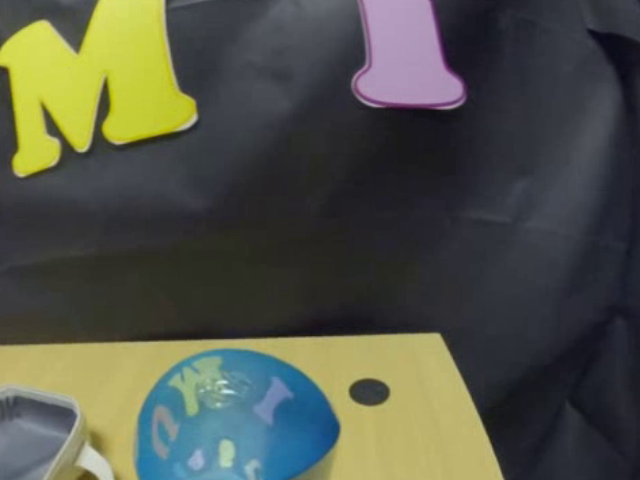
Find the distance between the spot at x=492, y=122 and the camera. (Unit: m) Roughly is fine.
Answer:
Approx. 0.65 metres.
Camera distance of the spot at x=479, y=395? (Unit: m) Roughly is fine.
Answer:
Approx. 0.82 metres.
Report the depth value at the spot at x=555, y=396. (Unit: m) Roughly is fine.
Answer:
Approx. 0.84 metres.
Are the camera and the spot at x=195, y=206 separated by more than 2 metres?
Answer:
No.
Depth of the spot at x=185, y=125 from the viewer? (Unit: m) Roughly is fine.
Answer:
Approx. 0.64 metres.
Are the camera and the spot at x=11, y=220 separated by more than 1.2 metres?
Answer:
No.
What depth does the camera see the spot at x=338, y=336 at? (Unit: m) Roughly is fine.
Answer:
Approx. 0.74 metres.
